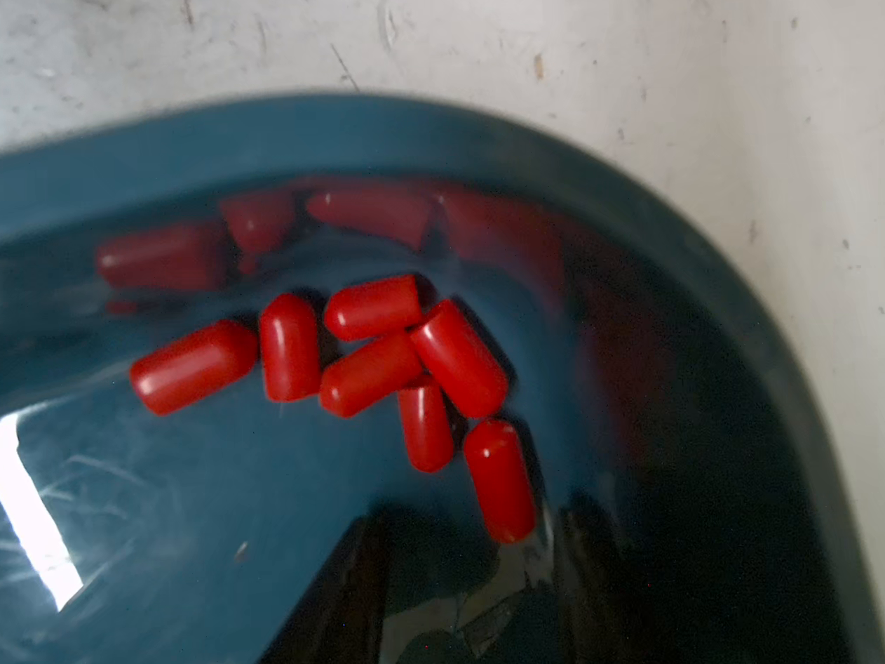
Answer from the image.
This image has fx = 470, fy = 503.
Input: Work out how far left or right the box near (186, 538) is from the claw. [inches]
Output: 2.1 to the left
